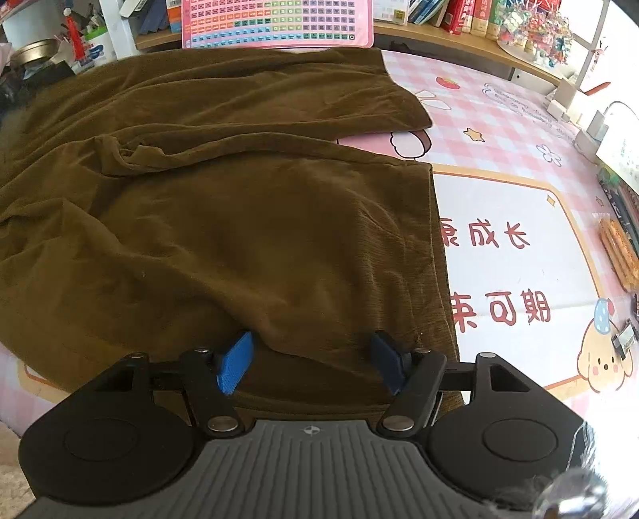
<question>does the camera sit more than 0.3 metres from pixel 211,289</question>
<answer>No</answer>
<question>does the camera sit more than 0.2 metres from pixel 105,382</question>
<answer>No</answer>
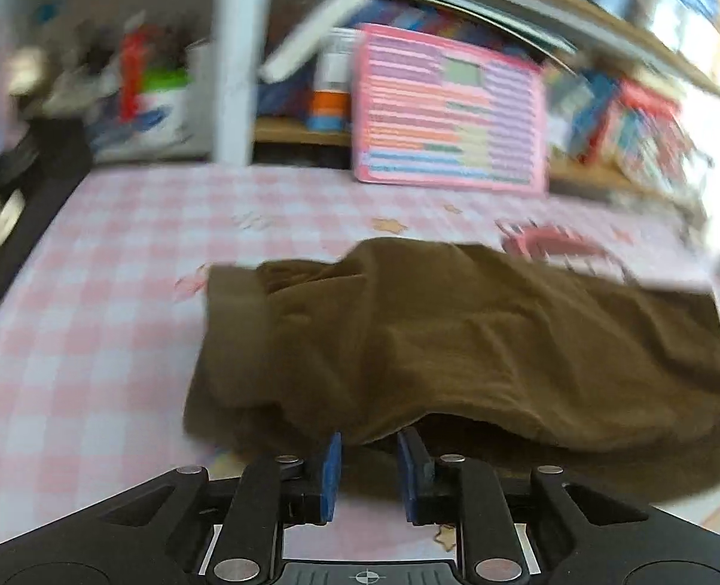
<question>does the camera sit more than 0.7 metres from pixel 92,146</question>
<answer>No</answer>
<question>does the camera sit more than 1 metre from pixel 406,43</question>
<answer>No</answer>
